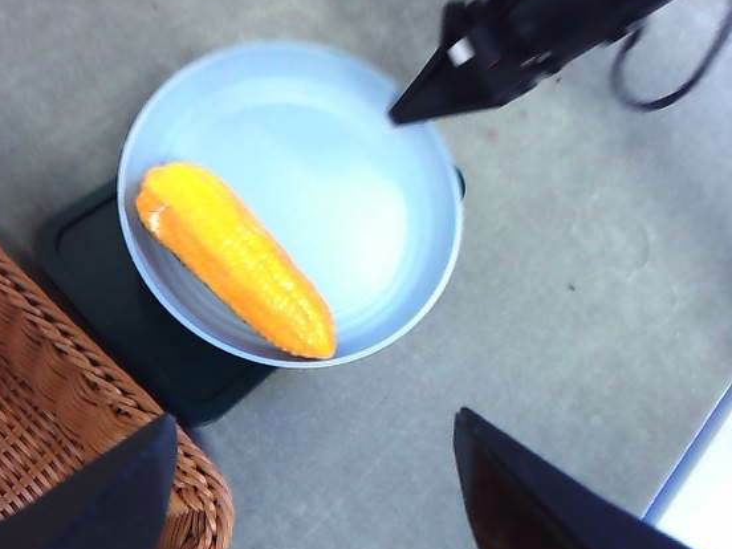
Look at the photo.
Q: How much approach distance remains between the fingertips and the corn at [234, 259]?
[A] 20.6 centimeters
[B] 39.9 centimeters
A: [A] 20.6 centimeters
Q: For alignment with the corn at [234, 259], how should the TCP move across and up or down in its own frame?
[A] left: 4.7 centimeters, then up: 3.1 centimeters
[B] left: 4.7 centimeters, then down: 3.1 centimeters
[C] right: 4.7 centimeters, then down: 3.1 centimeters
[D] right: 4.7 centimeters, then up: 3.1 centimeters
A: [B] left: 4.7 centimeters, then down: 3.1 centimeters
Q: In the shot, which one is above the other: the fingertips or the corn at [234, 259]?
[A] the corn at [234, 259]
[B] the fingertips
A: [A] the corn at [234, 259]
